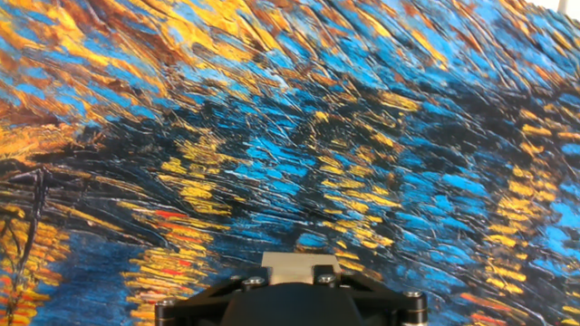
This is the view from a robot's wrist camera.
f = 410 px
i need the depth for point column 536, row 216 35.4 cm
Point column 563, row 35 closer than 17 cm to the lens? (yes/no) No
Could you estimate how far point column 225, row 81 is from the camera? 33.9 cm
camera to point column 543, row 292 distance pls 36.0 cm
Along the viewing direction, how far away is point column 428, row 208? 35.1 cm
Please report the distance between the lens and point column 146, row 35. 33.4 cm
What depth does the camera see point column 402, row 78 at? 34.1 cm
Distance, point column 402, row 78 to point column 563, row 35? 13.9 cm
